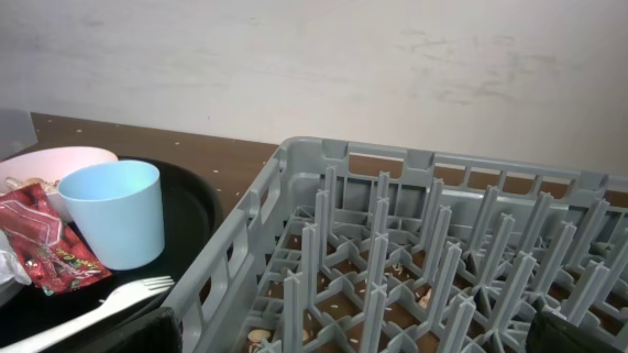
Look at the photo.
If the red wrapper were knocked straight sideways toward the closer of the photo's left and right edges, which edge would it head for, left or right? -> left
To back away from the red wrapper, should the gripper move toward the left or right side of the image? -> right
